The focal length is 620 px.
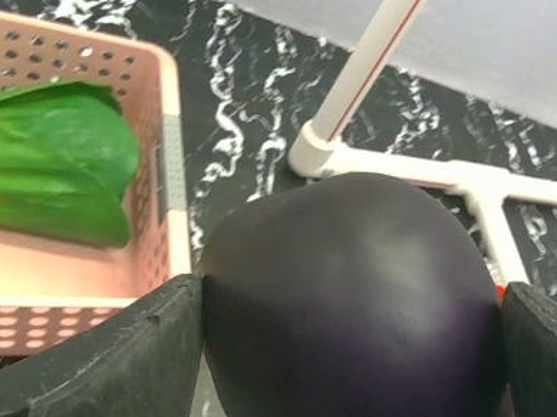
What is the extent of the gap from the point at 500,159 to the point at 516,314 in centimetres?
59.4

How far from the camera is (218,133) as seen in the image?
1.797ft

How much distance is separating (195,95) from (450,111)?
30.0 cm

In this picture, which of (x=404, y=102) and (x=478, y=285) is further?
(x=404, y=102)

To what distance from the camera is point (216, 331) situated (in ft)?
0.46

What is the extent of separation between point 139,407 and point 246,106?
1.602 feet

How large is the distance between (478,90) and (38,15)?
48.3cm

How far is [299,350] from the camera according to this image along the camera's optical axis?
124 millimetres

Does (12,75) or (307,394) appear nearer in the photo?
(307,394)

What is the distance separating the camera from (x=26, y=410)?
77 millimetres

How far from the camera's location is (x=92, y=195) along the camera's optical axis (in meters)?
0.40

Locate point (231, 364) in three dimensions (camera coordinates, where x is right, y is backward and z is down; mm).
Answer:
(-10, -138, 34)

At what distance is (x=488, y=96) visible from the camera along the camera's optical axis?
742 millimetres

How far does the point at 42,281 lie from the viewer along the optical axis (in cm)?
41.3

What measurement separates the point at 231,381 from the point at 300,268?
0.108 ft

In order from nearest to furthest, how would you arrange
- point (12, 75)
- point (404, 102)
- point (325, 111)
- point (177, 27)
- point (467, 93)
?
point (12, 75), point (325, 111), point (177, 27), point (404, 102), point (467, 93)

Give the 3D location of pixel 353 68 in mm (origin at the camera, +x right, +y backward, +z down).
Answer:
(57, -456, -103)

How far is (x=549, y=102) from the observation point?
2.480 ft

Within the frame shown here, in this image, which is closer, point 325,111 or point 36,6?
point 325,111

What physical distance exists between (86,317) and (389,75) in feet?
1.54

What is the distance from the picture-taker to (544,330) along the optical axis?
10.8 centimetres

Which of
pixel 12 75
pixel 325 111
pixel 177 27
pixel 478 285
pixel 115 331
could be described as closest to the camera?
pixel 115 331

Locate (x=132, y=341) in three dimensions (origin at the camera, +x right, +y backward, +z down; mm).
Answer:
(-24, -107, 22)
